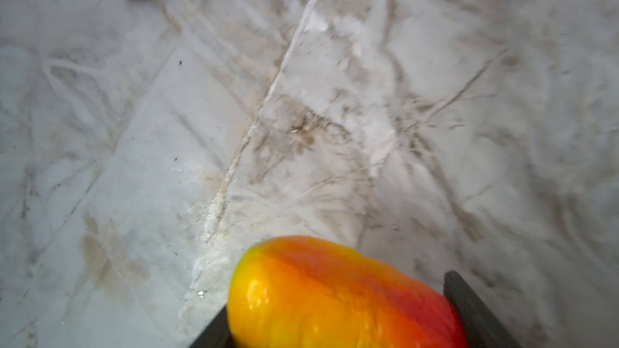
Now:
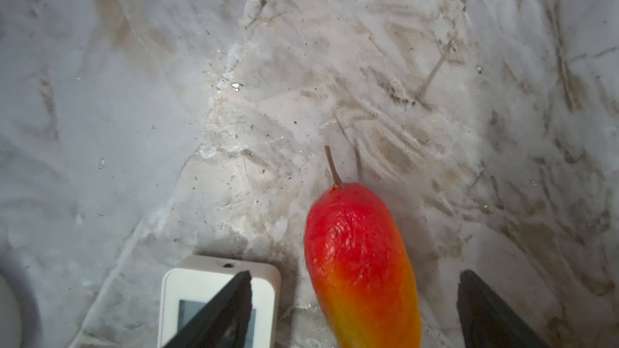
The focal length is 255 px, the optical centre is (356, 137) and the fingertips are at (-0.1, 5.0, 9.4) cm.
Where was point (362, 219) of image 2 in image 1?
out of view
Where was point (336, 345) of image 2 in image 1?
out of view
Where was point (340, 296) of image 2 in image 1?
out of view
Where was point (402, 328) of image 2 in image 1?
out of view
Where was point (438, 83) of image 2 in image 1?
[366, 247]
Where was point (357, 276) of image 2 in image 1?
out of view
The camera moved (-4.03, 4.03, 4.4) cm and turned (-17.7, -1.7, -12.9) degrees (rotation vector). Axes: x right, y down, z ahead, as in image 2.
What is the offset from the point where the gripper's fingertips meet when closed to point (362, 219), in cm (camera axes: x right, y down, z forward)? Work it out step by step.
Match in image 1: out of view, so can't triangulate
Estimated depth: about 10.1 cm
Right of the camera: about 0.2 cm
Down from the camera: about 3.0 cm
Offset = (right, down, depth) - fingertips = (0.2, 3.0, 10.1) - (-0.1, 5.0, 9.4) = (0.3, -2.0, 0.7) cm
Between the fingers? maybe
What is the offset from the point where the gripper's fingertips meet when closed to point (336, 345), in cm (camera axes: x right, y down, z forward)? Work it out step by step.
Match in image 1: out of view, so can't triangulate
Estimated depth: about 14.3 cm
Right of the camera: about -1.1 cm
Down from the camera: about 11.0 cm
Offset = (right, down, depth) - fingertips = (-1.1, 11.0, 14.3) - (-0.1, 5.0, 9.4) = (-1.0, 6.0, 4.9) cm
Between the fingers? no
